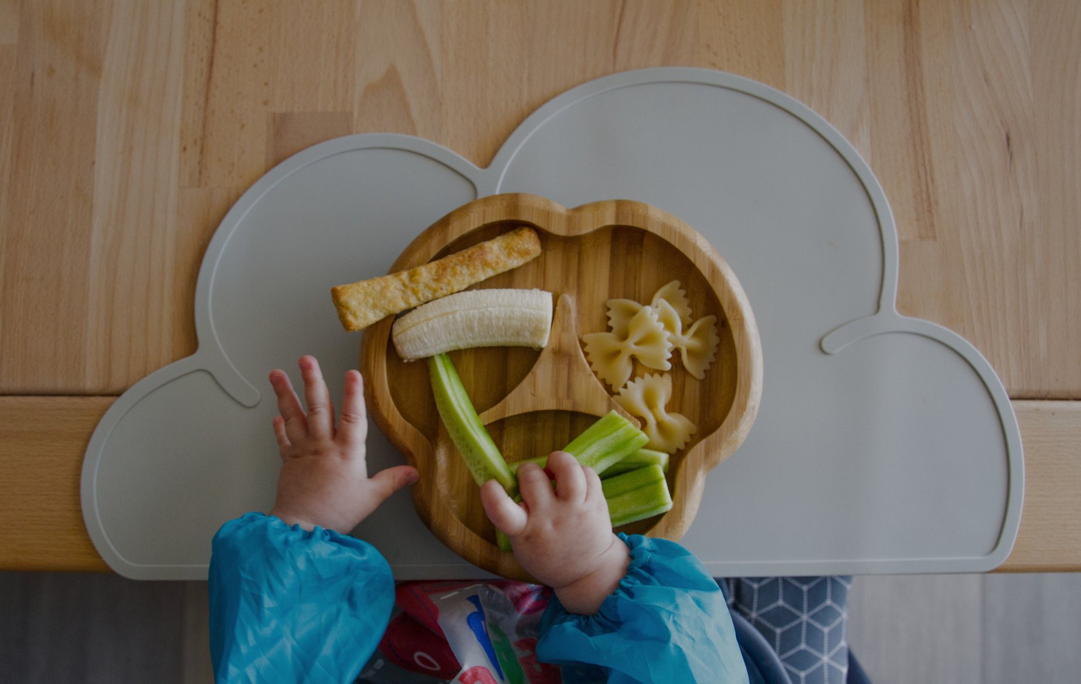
Relative to the camera, the banana piece at x=475, y=322 sits at a depth of 392 mm.
Behind the cucumber stick at x=467, y=425, at a greater camera distance, sits the cloud-shaped placemat at x=672, y=146, by 60 mm.
From where the picture was taken, the bamboo baby plate at x=561, y=369 is about 399 mm away.
The photo places the golden brown bread stick at x=432, y=278 at a depth of 395 mm.
The photo places the spot at pixel x=290, y=19 at a depth of 463 mm.
From the viewpoint of this photo, the spot at pixel x=78, y=152 is 455 mm away.
The depth of the spot at pixel x=861, y=398 is 436 mm.
A straight line from the cloud-shaped placemat at x=672, y=146 to the golden brown bread stick at x=432, y=278 would be 155 mm long.
